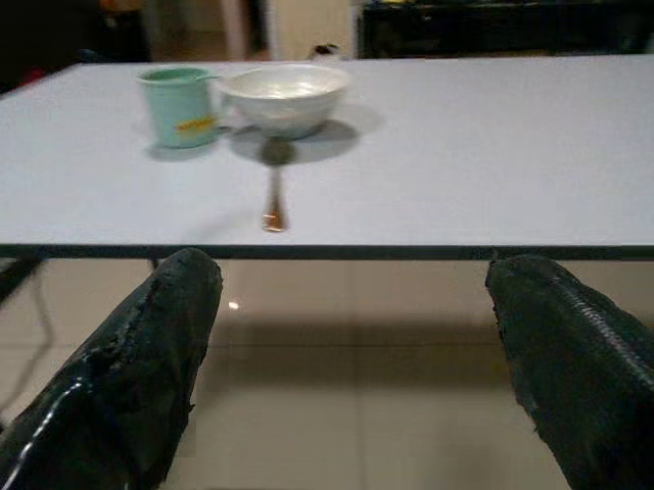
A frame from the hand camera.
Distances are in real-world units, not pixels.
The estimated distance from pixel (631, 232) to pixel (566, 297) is 0.31 metres.
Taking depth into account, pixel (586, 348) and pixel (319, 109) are 0.44 metres apart.
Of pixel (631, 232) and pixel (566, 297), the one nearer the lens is pixel (566, 297).
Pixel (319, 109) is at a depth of 0.47 metres.
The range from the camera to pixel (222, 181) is 0.41 metres.
